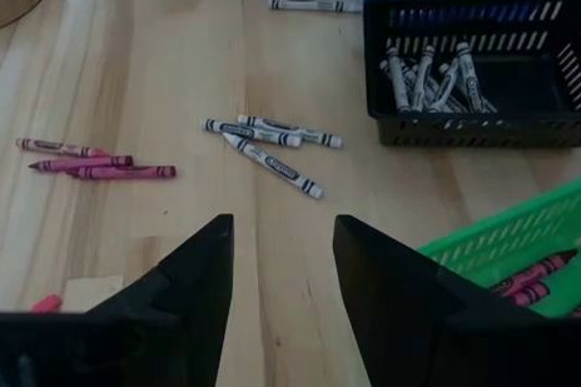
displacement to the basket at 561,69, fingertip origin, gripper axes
21.3cm to the right, 2.1cm up, 20.0cm forward
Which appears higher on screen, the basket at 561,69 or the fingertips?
the basket at 561,69
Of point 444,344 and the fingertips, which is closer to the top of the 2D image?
the fingertips
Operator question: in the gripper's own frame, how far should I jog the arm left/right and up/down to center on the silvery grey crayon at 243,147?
1.6cm to the left, 3.6cm down
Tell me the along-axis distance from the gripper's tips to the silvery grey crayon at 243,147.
19.6cm
